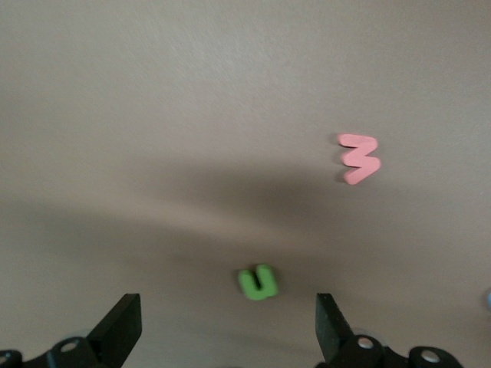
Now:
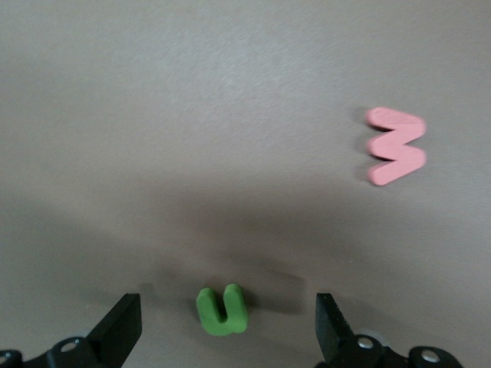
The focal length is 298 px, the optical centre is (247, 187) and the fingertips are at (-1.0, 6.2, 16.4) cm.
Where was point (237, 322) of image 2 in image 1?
[270, 289]
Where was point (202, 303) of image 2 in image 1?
[243, 279]
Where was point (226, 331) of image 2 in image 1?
[263, 296]
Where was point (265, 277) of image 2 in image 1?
[285, 256]
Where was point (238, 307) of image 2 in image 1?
[269, 279]
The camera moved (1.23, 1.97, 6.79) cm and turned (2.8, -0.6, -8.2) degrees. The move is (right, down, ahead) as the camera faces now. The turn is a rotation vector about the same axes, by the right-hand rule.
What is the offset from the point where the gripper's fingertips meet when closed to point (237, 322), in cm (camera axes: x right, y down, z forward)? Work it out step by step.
Match in image 1: (270, 289)
Lens distortion: small
Corrected for the turn = (270, 289) rotated by (-2.8, 0.6, 8.2) degrees = (257, 308)
Parallax in x = 257 - 237 = 20 px
Pixels from centre = 257 - 247 = 10 px
Depth = (focal length * move right - pixels from centre * move ahead) / parallax = (298 * 1.23 - 10 * 6.79) / 20 = (366.54 - 67.9) / 20 = 298.64 / 20 = 14.9 cm
Right of the camera = (x - centre x) * depth / focal length = (237 - 247) * 14.9 / 298 = -0.5 cm
Down from the camera = (y - centre y) * depth / focal length = (322 - 187) * 14.9 / 298 = 6.8 cm
From the fingertips = (right, down, depth) - fingertips = (-0.5, 6.8, 14.9) - (-1.0, 6.2, 16.4) = (0.5, 0.6, -1.5) cm
Between the fingers? yes
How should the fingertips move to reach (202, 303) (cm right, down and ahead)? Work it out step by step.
Match in image 1: (243, 279)
Lens distortion: small
Corrected for the turn = (243, 279) rotated by (-2.8, 0.6, 8.2) degrees = (232, 294)
Parallax in x = 232 - 202 = 30 px
Pixels from centre = 232 - 247 = -15 px
Depth = (focal length * move right - pixels from centre * move ahead) / parallax = (298 * 1.23 - (-15) * 6.79) / 30 = (366.54 - (-101.85)) / 30 = 468.39 / 30 = 15.6 cm
Right of the camera = (x - centre x) * depth / focal length = (202 - 247) * 15.6 / 298 = -2.4 cm
Down from the camera = (y - centre y) * depth / focal length = (303 - 187) * 15.6 / 298 = 6.1 cm
From the fingertips = (right, down, depth) - fingertips = (-2.4, 6.1, 15.6) - (-1.0, 6.2, 16.4) = (-1.4, -0.1, -0.8) cm
Between the fingers? yes
